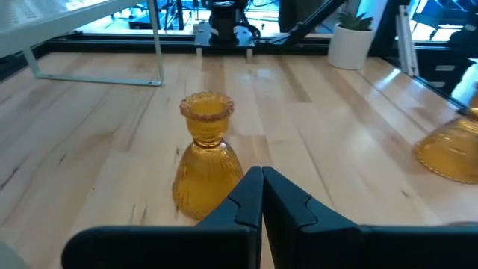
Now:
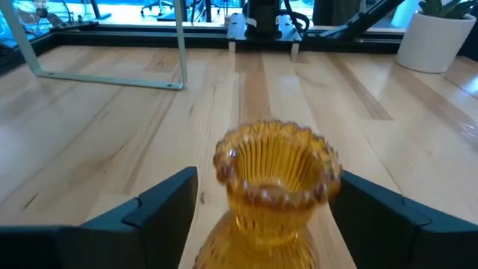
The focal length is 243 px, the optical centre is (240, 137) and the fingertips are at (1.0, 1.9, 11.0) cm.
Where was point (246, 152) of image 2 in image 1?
[195, 106]
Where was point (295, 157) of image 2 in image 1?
[219, 106]
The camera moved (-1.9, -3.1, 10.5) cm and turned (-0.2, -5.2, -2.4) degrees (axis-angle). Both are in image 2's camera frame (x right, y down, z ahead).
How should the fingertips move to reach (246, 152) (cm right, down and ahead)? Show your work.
In image 1: (195, 106)
Lens distortion: small
Corrected for the turn = (195, 106) rotated by (0.2, 5.2, 2.4) degrees = (219, 104)
Shift in y = 104 − 152 = -48 px
Pixels from centre = 104 − 137 = -33 px
Depth = (focal length × move down − pixels from centre × move ahead) / shift = (243 × (-3.1) − (-33) × 10.5) / (-48) = (-753.3 − (-346.5)) / (-48) = -406.8 / (-48) = 8.5 cm
Right of the camera = (x − centre x) × depth / focal length = (246 − 240) × 8.5 / 243 = 0.2 cm
Down from the camera = (y − centre y) × depth / focal length = (152 − 137) × 8.5 / 243 = 0.5 cm
From the fingertips = (right, down, depth) − fingertips = (0.2, 0.5, 8.5) − (1.0, 1.9, 11.0) = (-0.8, -1.4, -2.5) cm
Between the fingers? no
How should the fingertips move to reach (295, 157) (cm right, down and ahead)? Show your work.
In image 1: (219, 106)
Lens distortion: small
Corrected for the turn = (219, 106) rotated by (0.2, 5.2, 2.4) degrees = (242, 105)
Shift in x = 242 − 295 = -53 px
Pixels from centre = 242 − 240 = 2 px
Depth = (focal length × move right − pixels from centre × move ahead) / shift = (243 × (-1.9) − 2 × 10.5) / (-53) = (-461.7 − 21) / (-53) = -482.7 / (-53) = 9.1 cm
Right of the camera = (x − centre x) × depth / focal length = (295 − 240) × 9.1 / 243 = 2.1 cm
Down from the camera = (y − centre y) × depth / focal length = (157 − 137) × 9.1 / 243 = 0.7 cm
From the fingertips = (right, down, depth) − fingertips = (2.1, 0.7, 9.1) − (1.0, 1.9, 11.0) = (1.1, -1.2, -1.9) cm
Between the fingers? maybe
